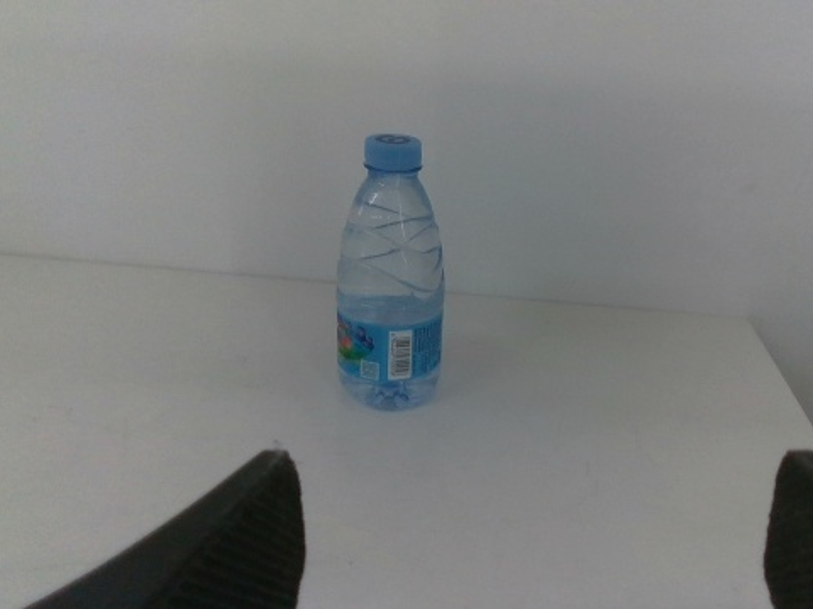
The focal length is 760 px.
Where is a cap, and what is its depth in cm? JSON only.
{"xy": [392, 151], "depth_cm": 42.4}
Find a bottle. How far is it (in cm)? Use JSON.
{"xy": [392, 251], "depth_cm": 44.0}
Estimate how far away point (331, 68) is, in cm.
58.5
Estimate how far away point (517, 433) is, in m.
0.473
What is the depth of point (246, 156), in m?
0.615
